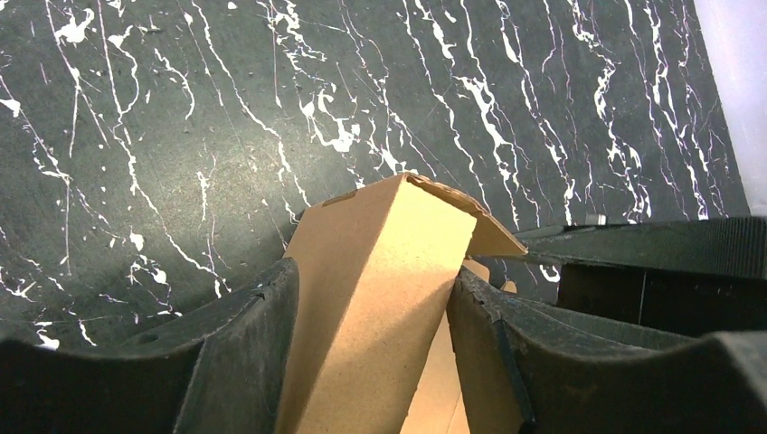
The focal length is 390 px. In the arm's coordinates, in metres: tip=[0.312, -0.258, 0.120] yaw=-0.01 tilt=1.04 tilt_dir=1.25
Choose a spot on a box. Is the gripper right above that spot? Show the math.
Box: at (382, 243)
Spot straight below the gripper: (370, 267)
Offset right in the image ≈ -0.010 m (measured parallel to the ground, though from here the point appears right of the landing spot)
Offset up in the image ≈ 0.008 m
Image right, in the arm's axes = (cos(yaw), sin(yaw)) = (cos(-0.01), sin(-0.01)) = (1.000, -0.010)
Image up, in the arm's axes = (-sin(yaw), cos(yaw)) = (0.010, 1.000)
Move = offset right × image right + offset up × image up = -0.010 × (1.000, -0.010) + 0.008 × (0.010, 1.000) = (-0.010, 0.008) m
New position = tip + move = (0.312, -0.258) + (-0.010, 0.008) = (0.302, -0.250) m
Distance to move = √((-0.010)² + 0.008²) = 0.013 m
Lined up (within 0.02 m)? 0.013 < 0.02, so yes
